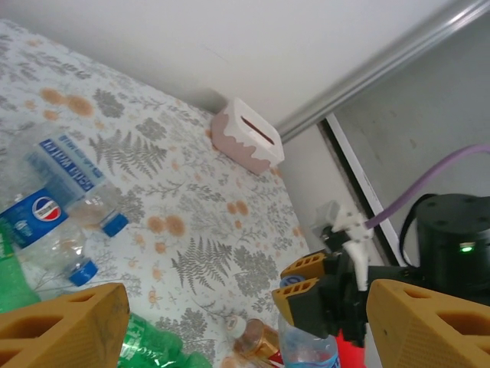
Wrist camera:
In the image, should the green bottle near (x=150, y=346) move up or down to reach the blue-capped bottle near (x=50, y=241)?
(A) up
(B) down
A
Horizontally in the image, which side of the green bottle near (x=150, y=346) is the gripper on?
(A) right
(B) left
A
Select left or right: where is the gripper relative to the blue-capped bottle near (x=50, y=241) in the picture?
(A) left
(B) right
B
